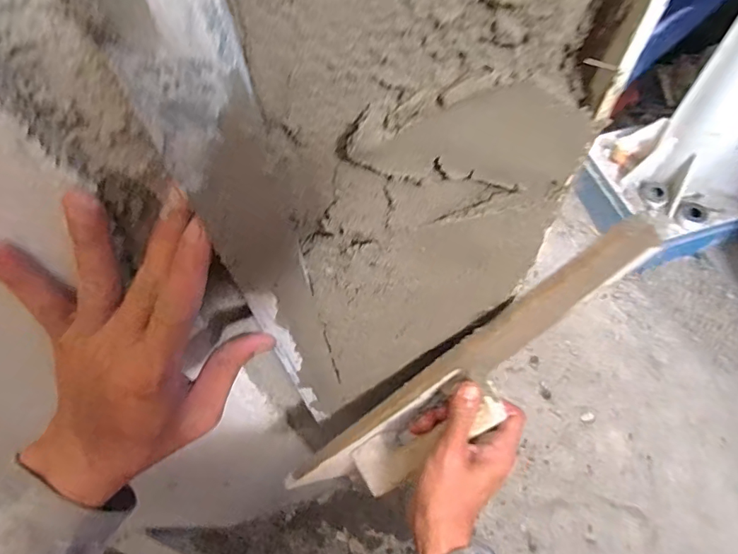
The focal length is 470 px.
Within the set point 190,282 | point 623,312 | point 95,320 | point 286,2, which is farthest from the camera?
point 623,312

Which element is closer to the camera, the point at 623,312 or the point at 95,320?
the point at 95,320

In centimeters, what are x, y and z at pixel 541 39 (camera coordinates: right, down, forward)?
(6.5, -9.0, 17.8)

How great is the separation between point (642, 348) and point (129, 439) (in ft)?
6.08

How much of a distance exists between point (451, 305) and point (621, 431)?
1493 mm

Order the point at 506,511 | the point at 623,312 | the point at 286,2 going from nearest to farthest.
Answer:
the point at 286,2 < the point at 506,511 < the point at 623,312

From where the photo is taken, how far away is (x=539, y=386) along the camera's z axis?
5.287 ft

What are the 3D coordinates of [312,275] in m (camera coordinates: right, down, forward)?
(-0.033, -0.001, 0.274)

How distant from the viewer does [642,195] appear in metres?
1.75

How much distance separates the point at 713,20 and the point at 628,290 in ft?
3.49

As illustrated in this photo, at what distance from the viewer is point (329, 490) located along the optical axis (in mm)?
1362

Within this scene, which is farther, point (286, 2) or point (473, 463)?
point (473, 463)

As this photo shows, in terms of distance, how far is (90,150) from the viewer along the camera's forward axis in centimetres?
20.4

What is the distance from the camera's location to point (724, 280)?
1798mm

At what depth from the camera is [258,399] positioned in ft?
1.64

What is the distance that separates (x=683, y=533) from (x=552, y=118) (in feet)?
5.56

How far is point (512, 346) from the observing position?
411 millimetres

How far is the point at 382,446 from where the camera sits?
1.527ft

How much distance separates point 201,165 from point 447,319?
25.4cm

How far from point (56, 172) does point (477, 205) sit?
20.2cm

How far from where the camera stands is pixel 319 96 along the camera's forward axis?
17.7cm

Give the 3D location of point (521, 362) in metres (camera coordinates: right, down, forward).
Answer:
(0.542, 0.303, 1.667)

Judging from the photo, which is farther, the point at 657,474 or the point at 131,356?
the point at 657,474
